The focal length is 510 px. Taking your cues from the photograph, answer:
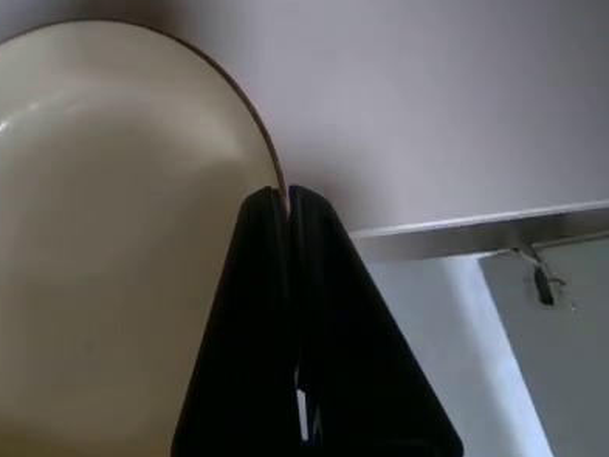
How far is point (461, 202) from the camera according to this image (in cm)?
18.3

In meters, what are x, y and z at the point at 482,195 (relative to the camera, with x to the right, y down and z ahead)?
(0.061, -0.012, 0.183)

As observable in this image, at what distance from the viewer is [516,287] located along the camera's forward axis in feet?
1.399

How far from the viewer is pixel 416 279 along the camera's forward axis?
0.596 m

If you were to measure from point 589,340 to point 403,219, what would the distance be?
22.5cm

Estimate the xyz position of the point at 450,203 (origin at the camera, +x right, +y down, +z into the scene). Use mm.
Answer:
(50, -9, 183)

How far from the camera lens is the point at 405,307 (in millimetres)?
594

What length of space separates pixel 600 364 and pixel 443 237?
159mm

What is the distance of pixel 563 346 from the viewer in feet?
1.244

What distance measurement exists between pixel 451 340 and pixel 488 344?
0.130 feet

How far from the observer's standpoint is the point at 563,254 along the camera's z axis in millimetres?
337

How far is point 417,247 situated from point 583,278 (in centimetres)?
15.0

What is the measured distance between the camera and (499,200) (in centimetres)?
18.4

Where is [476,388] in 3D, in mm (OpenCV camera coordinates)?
(186, 175, 580)

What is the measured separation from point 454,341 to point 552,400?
16.1 centimetres

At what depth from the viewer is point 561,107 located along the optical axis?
18.7 centimetres

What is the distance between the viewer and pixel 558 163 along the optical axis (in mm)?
184
